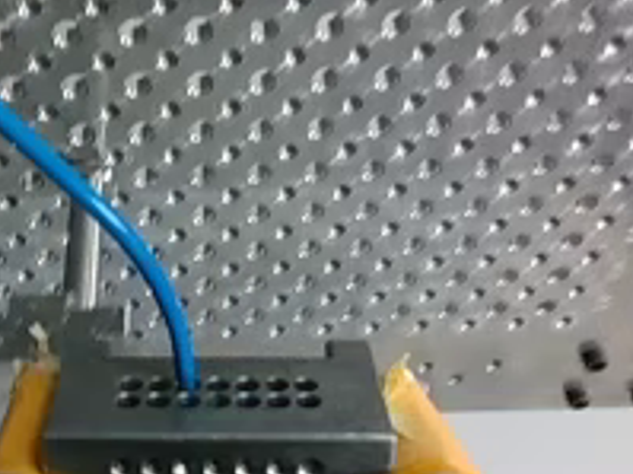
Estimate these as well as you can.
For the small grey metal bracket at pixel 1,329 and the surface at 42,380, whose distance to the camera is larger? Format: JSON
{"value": "small grey metal bracket at pixel 1,329"}

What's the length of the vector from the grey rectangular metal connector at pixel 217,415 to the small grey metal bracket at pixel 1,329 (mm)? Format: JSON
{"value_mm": 289}

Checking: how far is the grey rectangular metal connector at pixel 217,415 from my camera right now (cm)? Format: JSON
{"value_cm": 12}

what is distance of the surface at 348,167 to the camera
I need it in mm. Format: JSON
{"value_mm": 342}

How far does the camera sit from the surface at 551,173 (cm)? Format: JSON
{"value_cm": 35}

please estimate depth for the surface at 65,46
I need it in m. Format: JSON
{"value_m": 0.29}

